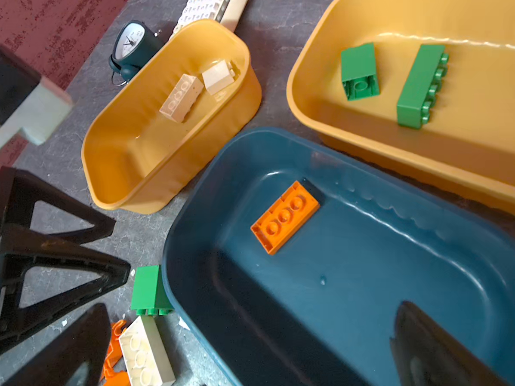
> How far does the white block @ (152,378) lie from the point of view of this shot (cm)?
26.4 centimetres
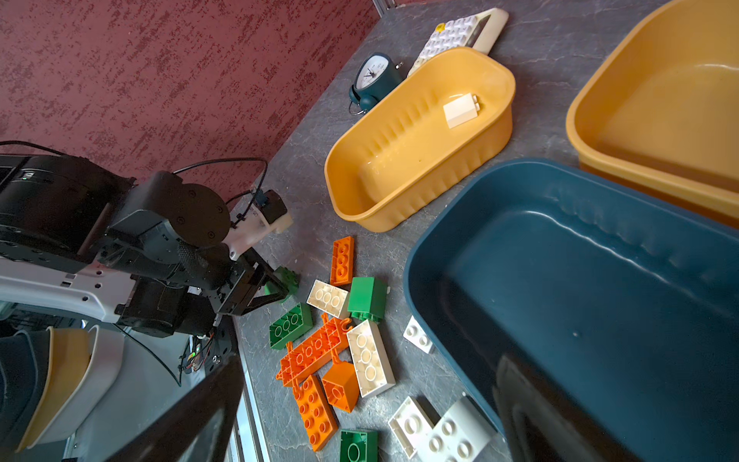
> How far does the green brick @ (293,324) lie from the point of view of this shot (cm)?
35.6 centimetres
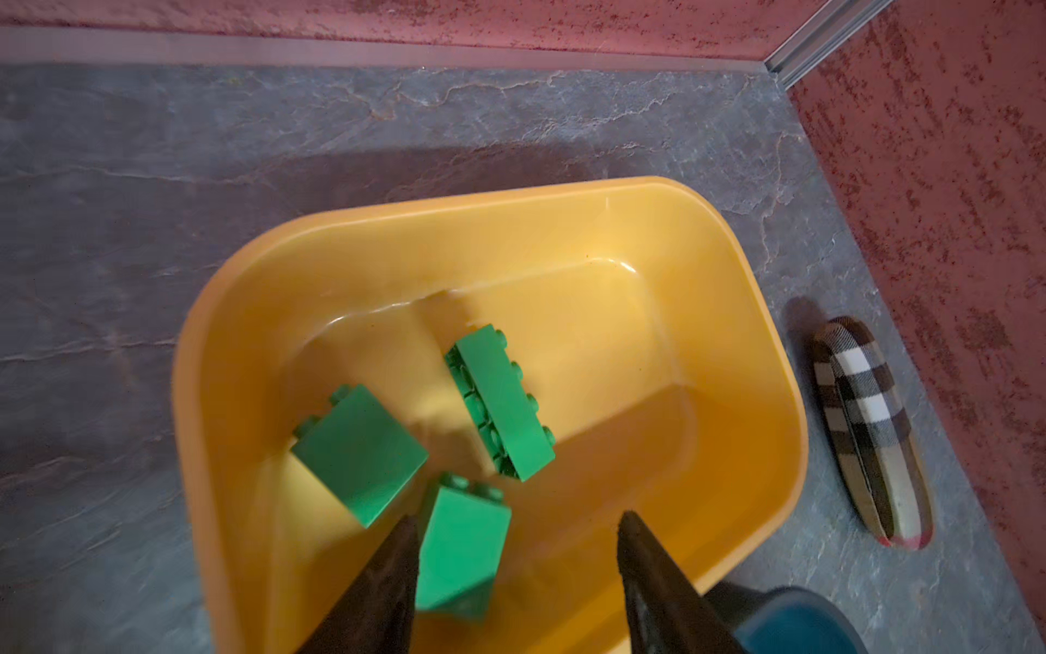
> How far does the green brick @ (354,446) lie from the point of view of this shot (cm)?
13.6 centimetres
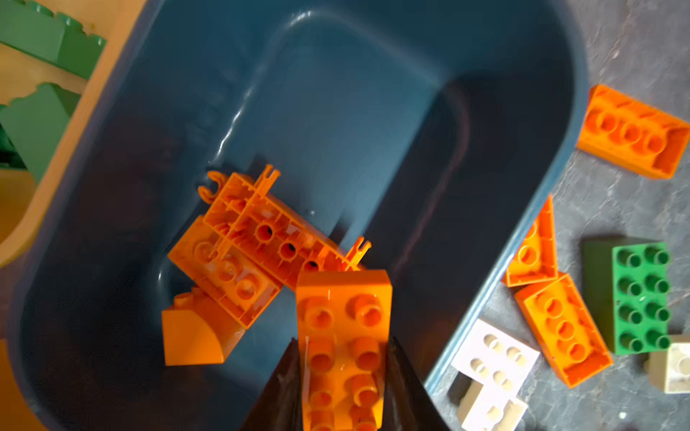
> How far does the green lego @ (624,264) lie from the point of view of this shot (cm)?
14.4 centimetres
